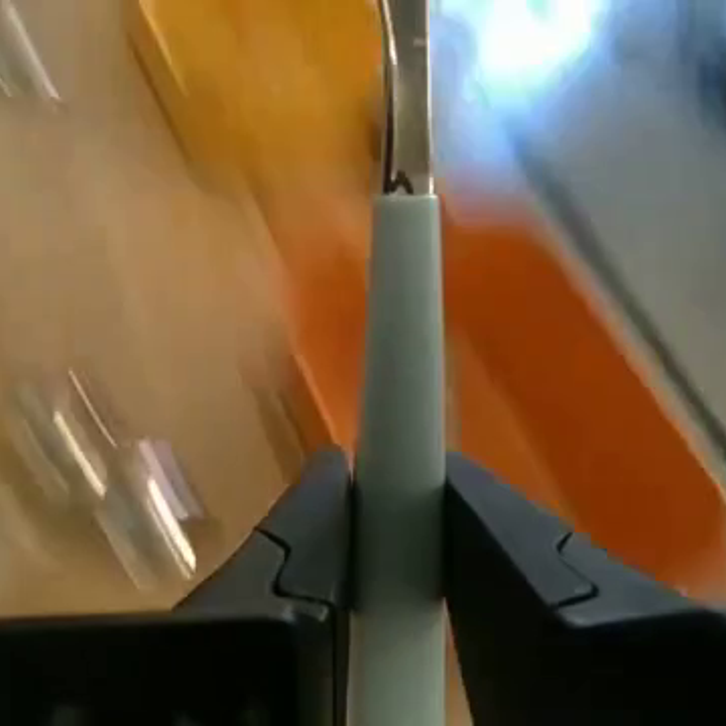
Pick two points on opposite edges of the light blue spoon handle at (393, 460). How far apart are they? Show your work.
Real size ≈ 1.2 cm
Edges: (355, 460), (444, 460)
Apparent size = 444 − 355 = 89 px
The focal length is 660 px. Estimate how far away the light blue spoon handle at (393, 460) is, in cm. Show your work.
Distance = focal length × real size / apparent size = 660 × 1.2 / 89 = 8.9 cm
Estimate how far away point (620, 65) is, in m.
2.684
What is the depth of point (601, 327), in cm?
30.5
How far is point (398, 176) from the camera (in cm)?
10.1
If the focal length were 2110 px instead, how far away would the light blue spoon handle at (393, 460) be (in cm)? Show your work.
Distance = focal length × real size / apparent size = 2110 × 1.2 / 89 = 28.4 cm
